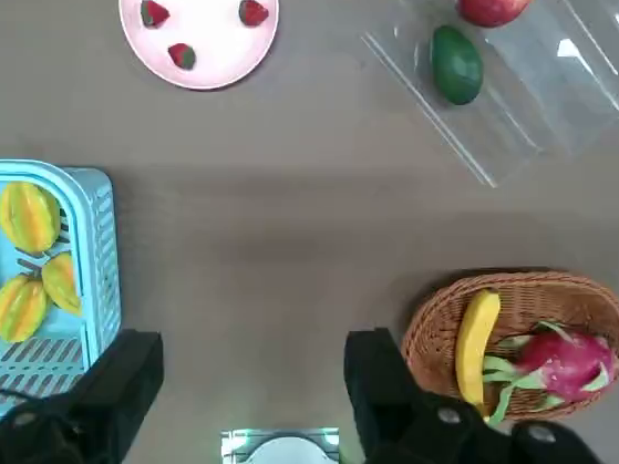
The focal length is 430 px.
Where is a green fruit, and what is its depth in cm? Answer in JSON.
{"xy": [456, 64], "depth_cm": 50.2}
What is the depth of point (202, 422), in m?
0.707
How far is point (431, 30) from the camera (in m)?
0.571
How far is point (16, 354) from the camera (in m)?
0.595
